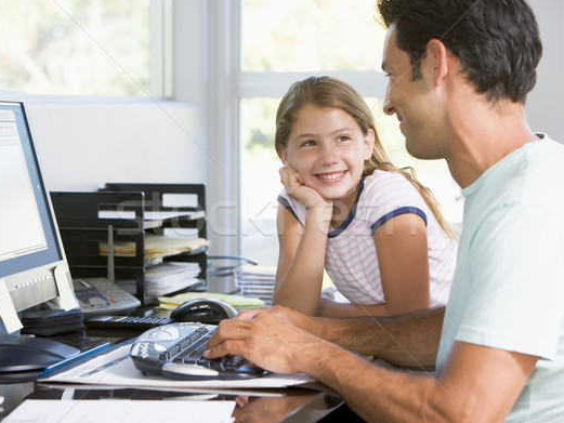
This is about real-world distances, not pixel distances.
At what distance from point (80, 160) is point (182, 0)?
1.13 meters

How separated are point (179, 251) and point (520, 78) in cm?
127

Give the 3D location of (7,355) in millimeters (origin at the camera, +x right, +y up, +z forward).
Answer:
(-458, -240, 1247)

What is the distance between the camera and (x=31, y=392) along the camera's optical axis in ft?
3.60

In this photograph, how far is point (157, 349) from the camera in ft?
3.95

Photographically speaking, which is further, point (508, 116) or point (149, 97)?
point (149, 97)

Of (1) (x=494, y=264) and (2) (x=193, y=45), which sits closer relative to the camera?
(1) (x=494, y=264)

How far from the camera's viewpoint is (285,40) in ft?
11.0

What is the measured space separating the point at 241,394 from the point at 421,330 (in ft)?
1.50

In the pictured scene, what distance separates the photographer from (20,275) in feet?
4.17

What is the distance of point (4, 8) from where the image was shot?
2.12m

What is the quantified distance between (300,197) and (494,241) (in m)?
0.99

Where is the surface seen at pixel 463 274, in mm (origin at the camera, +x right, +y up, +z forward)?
(256, -88, 1066)

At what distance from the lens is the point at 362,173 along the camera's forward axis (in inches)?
75.9

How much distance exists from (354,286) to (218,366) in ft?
2.55

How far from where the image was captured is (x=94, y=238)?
6.49 feet

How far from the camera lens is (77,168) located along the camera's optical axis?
233 centimetres

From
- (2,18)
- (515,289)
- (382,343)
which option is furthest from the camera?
(2,18)

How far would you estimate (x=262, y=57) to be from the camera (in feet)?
10.9

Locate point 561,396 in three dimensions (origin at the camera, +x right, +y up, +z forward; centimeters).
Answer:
(37, -24, 100)

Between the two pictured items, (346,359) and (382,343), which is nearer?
(346,359)

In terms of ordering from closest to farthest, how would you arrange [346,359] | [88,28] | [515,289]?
[515,289], [346,359], [88,28]

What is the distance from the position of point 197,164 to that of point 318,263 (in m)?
1.49
